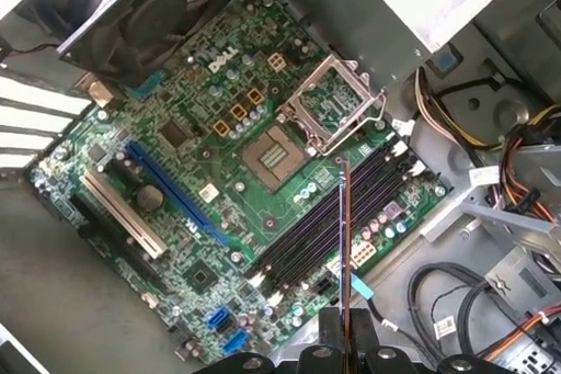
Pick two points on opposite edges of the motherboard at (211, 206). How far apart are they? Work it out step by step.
Actual size ≈ 24.8 cm
Opposite edges: (127, 281), (361, 76)
Size in pixels = √((361 - 127)² + (281 - 76)²) = 311 px
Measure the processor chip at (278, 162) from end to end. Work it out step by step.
Actual size ≈ 4.1 cm
Opposite edges: (255, 138), (291, 176)
Size in pixels = √((291 - 255)² + (176 - 138)²) = 52 px
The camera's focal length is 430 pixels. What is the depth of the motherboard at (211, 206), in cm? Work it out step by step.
Depth = focal length · actual size / size in pixels = 430 · 24.8 / 311 = 34.3 cm
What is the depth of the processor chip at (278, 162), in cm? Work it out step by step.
Depth = focal length · actual size / size in pixels = 430 · 4.1 / 52 = 33.9 cm
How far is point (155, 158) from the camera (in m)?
0.348
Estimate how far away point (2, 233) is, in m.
0.286
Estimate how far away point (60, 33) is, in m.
0.207
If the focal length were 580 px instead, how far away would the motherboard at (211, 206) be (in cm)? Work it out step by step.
Depth = focal length · actual size / size in pixels = 580 · 24.8 / 311 = 46.3 cm
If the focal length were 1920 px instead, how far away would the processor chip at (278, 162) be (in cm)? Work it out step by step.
Depth = focal length · actual size / size in pixels = 1920 · 4.1 / 52 = 151.4 cm
